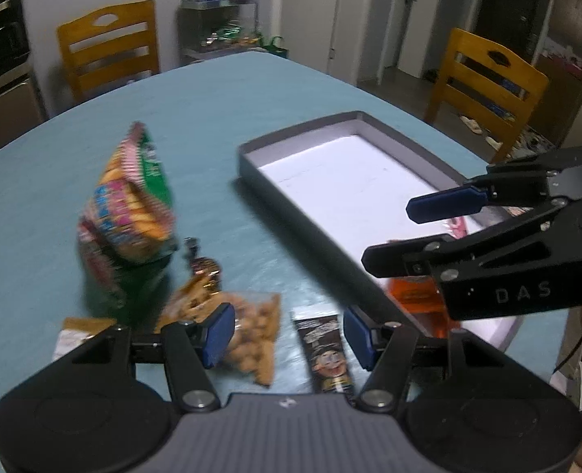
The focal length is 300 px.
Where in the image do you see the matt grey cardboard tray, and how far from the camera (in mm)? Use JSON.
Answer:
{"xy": [281, 194], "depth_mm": 254}

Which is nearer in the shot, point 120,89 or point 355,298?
point 355,298

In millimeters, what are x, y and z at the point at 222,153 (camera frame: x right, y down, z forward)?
(-82, -99, 345)

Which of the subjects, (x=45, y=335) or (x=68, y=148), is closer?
(x=45, y=335)

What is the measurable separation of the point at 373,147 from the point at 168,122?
0.29 metres

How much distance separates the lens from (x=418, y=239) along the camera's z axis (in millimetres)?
138

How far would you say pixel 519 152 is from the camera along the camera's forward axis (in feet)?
6.14

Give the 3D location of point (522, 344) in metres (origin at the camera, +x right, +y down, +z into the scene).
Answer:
(0.217, 0.101, 0.205)

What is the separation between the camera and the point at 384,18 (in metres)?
2.03

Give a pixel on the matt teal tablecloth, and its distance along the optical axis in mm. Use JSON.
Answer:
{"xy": [219, 100], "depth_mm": 439}

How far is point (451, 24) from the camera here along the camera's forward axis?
2.58 meters

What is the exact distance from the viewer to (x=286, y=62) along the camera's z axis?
58.7cm

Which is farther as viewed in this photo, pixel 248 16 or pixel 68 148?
pixel 248 16

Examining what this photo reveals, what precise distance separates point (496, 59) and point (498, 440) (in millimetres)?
1229

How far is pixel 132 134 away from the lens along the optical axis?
189 mm

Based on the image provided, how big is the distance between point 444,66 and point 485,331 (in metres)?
1.12

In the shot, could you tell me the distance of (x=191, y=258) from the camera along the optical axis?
0.780ft

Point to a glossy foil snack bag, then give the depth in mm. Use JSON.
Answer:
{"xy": [130, 214], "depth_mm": 151}

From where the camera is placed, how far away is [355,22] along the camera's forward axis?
191.9 centimetres

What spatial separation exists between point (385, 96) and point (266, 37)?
4.260 feet
